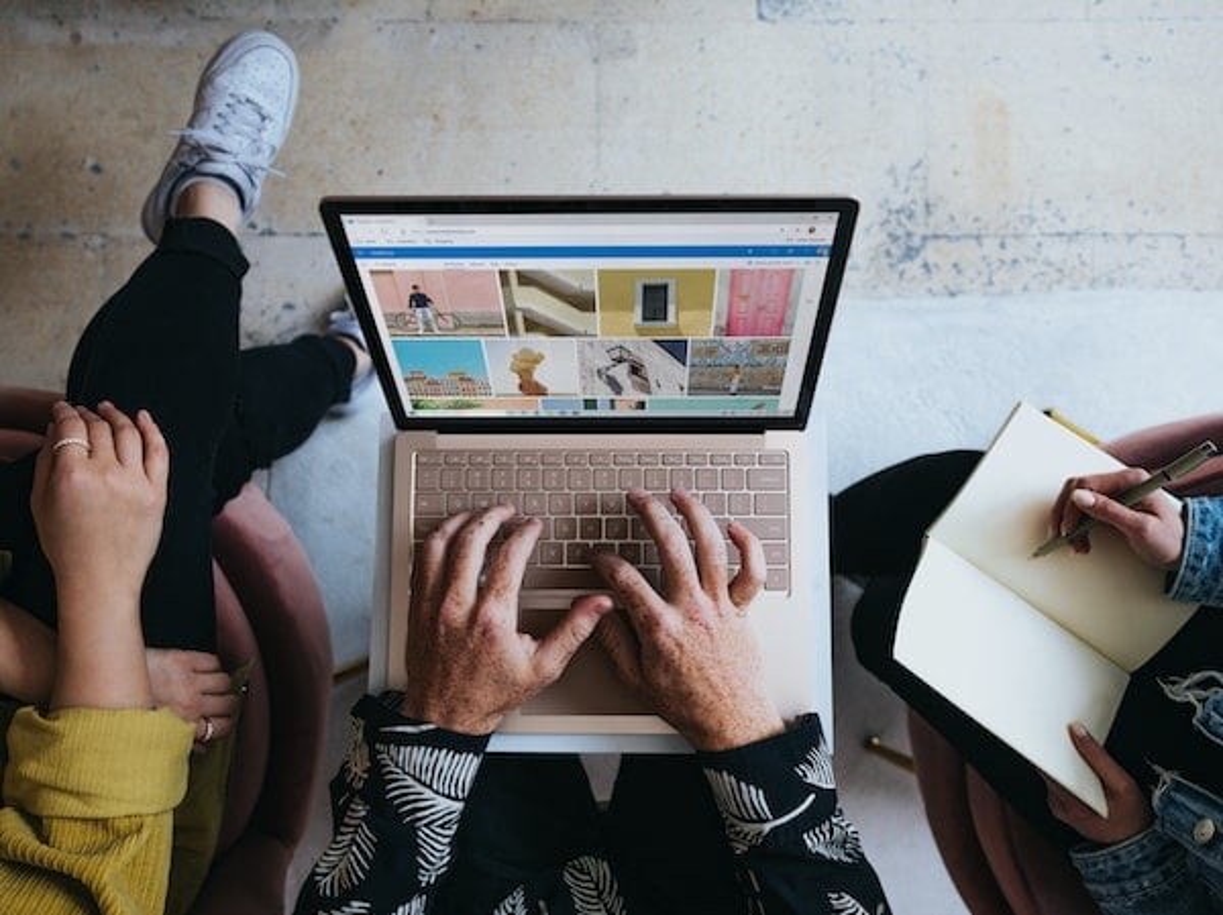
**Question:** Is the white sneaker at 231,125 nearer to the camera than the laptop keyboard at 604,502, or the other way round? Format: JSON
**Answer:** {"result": "laptop keyboard"}

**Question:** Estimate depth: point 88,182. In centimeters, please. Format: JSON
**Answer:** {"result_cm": 149.7}

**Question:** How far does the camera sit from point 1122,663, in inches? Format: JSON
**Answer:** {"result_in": 41.0}

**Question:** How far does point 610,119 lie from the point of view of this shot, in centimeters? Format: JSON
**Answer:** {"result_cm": 149.2}

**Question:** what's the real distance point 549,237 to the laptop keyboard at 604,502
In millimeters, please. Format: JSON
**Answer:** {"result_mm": 227}

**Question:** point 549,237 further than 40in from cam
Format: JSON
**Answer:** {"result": false}

